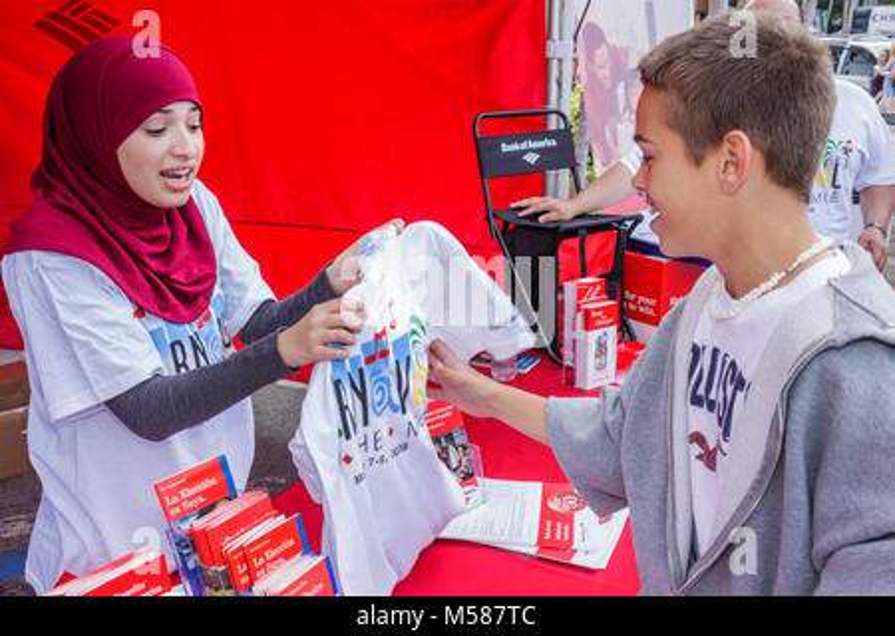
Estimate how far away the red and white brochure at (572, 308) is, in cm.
202.4
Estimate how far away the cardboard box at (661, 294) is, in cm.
244.5
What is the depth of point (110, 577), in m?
0.804
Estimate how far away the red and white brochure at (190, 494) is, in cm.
92.3
